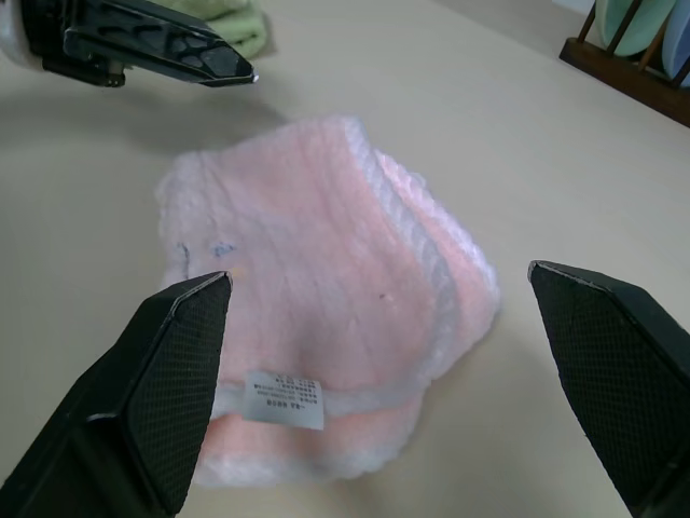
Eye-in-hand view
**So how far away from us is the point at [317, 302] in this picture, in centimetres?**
19.7 centimetres

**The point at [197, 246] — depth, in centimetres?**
20.2 centimetres

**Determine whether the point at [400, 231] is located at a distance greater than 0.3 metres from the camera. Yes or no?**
No

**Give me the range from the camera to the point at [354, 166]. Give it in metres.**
0.238 metres

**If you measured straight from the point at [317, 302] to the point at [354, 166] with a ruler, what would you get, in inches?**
3.3 inches

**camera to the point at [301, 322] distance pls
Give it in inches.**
7.4 inches

